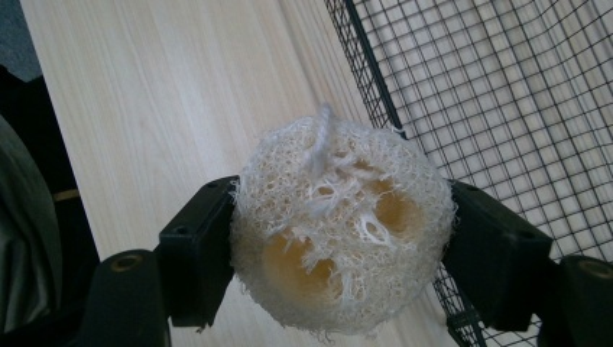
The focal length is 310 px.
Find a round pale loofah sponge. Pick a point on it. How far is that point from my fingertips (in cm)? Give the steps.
Where the fingertips would meet: at (330, 197), depth ≈ 11.2 cm
Round pale loofah sponge: at (346, 206), depth ≈ 7.0 cm
Ahead = object depth - fingertip depth = 7.0 - 11.2 = -4.2 cm
Right of the fingertips ≈ 0.0 cm
Down from the fingertips ≈ -0.1 cm
Distance = √(ahead² + right² + down²) = √((-4.2)² + 0.0² + (-0.1)²) = 4.2 cm
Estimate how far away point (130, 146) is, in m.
0.258
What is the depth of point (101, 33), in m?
0.266
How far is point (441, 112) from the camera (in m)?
0.238
